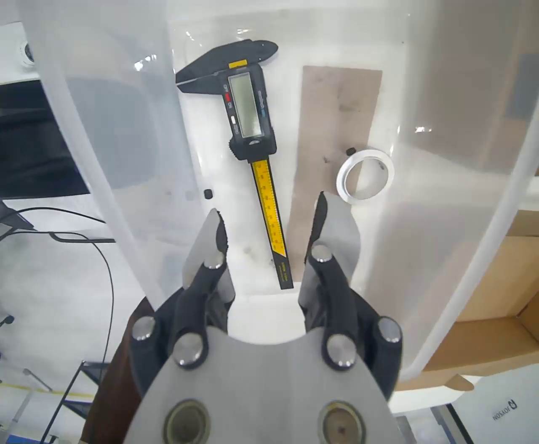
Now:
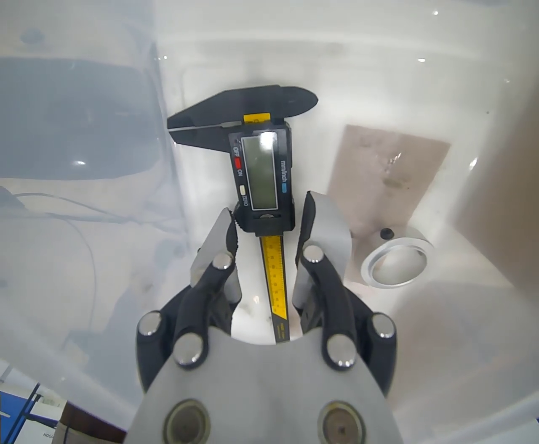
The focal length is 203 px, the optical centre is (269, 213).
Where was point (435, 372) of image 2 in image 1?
[416, 265]
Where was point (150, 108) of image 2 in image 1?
[163, 71]
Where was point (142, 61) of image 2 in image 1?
[157, 37]
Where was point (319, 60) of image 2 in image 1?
[275, 22]
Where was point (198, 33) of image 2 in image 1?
[194, 14]
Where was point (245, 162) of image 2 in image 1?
[233, 96]
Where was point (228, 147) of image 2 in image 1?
[220, 89]
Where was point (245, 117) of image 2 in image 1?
[229, 64]
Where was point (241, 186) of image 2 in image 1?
[232, 116]
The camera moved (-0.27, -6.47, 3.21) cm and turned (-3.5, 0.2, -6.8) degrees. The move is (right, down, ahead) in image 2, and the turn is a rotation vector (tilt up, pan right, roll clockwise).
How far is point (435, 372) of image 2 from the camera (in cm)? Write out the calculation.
In image 1: (416, 265)
Lens distortion: too large to triangulate
Depth ≈ 12.8 cm
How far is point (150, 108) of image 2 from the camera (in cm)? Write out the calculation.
In image 1: (163, 71)
Lens distortion: too large to triangulate
Depth ≈ 9.8 cm
